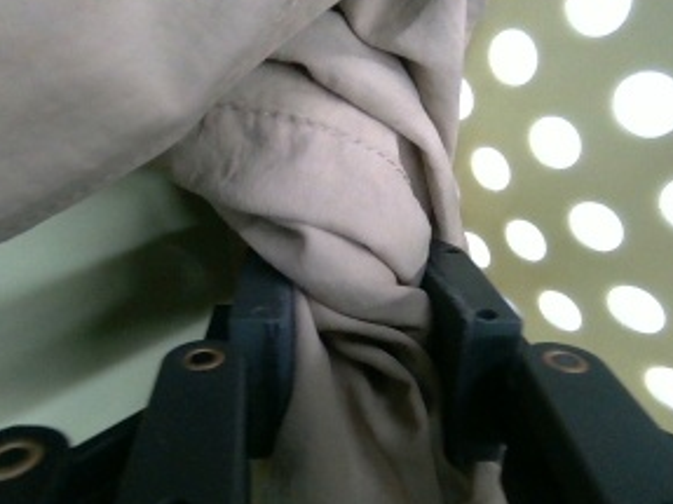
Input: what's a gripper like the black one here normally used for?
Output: Grasping and holding objects
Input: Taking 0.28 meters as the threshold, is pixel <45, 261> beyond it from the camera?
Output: no
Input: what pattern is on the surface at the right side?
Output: It has rows of round holes that look bright white.
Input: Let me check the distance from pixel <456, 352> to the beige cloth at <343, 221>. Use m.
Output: around 0.026 meters
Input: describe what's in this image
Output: A close-up of black gripper fingers pinching bunched beige fabric, with a surface full of bright round holes on the right and a pale greenish surface on the left.
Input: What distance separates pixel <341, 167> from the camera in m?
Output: around 0.078 meters
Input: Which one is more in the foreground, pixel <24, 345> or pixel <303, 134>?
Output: pixel <303, 134>
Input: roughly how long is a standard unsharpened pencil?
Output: About 19 cm (7.5 in)
